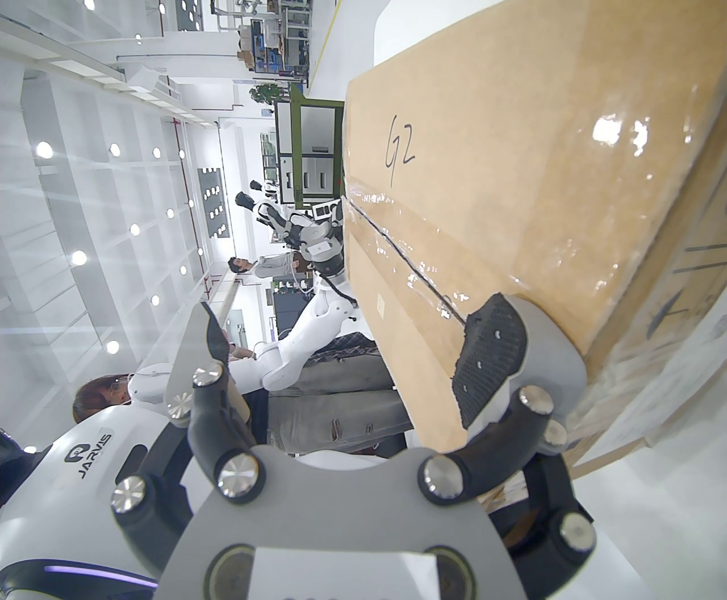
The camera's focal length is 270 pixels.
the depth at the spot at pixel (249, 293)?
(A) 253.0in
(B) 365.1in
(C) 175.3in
A
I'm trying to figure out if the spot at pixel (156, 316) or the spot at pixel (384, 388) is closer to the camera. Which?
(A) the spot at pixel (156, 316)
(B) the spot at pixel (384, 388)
B
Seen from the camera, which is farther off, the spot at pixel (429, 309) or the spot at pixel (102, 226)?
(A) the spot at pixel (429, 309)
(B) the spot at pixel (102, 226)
B
